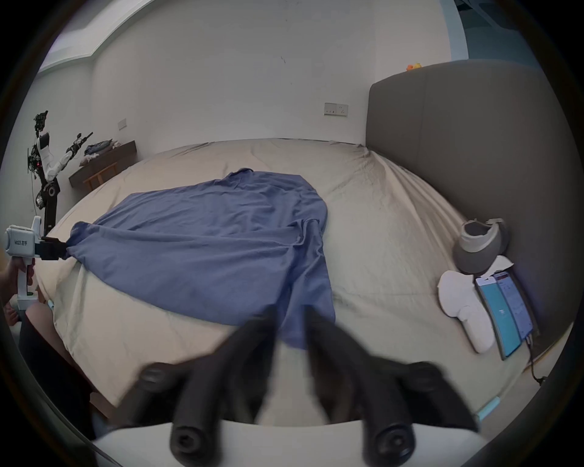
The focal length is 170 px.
Q1. From the camera, how far is the spot at pixel [312, 175], in metres? Leave out the unit.
A1. 0.506

Q2. Tell me whether the spot at pixel [380, 185] is closer to the camera than the spot at pixel [202, 103]. Return a boolean.
A2. True

Q3. Compare the depth of the spot at pixel [322, 142] and the spot at pixel [412, 242]. Which is farther?
A3. spot at pixel [322, 142]

Q4. Pick the farther one: the spot at pixel [381, 118] or the spot at pixel [304, 295].
A4. spot at pixel [381, 118]

Q5. Quick check: how far is the spot at pixel [380, 185] from the spot at pixel [312, 175], in metres? Leave out the unit.
A5. 0.211

Q6. Measure the spot at pixel [202, 103] to the spot at pixel [322, 142], straight line. Use metres. Leave out the unit.
A6. 1.019

